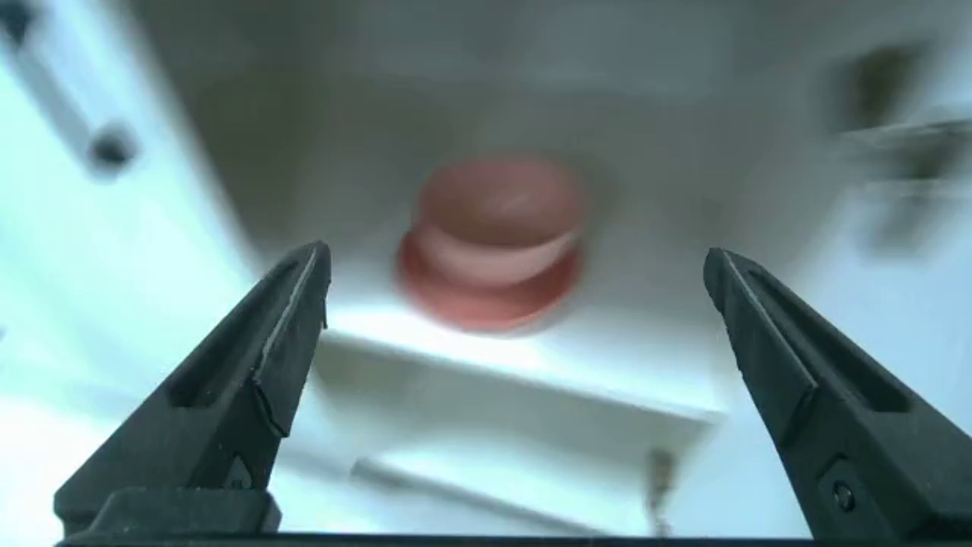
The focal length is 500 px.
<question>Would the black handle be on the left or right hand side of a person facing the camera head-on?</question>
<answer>right</answer>
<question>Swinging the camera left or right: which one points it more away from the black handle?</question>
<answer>right</answer>
